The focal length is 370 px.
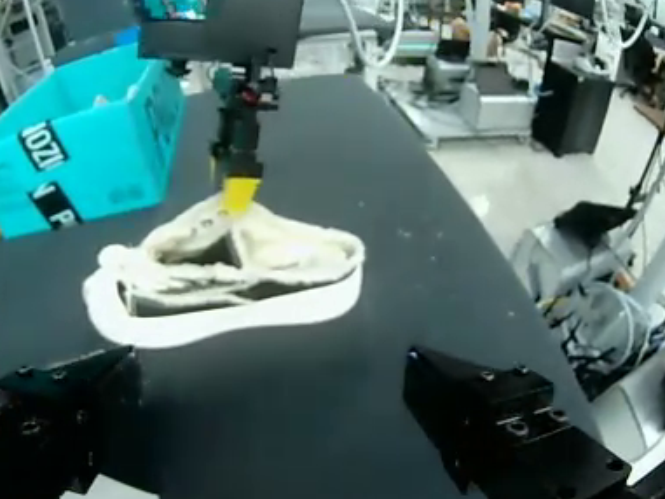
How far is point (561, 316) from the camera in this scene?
3.143 feet

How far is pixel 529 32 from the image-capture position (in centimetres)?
178.8

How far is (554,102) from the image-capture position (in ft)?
5.917

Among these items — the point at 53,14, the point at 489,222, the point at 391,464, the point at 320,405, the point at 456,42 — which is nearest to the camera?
the point at 391,464

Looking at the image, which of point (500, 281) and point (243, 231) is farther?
point (500, 281)

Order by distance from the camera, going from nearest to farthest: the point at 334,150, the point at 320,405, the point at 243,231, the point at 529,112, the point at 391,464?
the point at 391,464 → the point at 320,405 → the point at 243,231 → the point at 334,150 → the point at 529,112

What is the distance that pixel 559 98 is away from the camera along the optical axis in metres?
1.760

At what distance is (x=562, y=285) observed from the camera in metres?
0.949

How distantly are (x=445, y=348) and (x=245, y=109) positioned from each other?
0.257m

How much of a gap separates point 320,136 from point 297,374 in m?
0.398

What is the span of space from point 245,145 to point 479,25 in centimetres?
226.9

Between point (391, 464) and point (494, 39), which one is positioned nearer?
point (391, 464)

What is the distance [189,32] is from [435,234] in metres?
0.325

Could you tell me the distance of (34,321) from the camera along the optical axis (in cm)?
31.3

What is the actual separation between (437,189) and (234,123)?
311mm

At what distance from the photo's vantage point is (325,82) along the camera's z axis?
0.756 meters

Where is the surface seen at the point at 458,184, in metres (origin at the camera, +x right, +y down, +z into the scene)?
(0.621, -0.306, 1.717)

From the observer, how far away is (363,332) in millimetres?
327

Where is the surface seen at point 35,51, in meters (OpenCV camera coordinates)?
(-3.040, -2.086, 2.514)

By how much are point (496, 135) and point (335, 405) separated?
209.7 cm

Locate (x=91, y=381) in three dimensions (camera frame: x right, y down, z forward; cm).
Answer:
(-5.3, 3.2, 6.7)

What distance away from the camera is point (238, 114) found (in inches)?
9.49

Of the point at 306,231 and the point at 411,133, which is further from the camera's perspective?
the point at 411,133
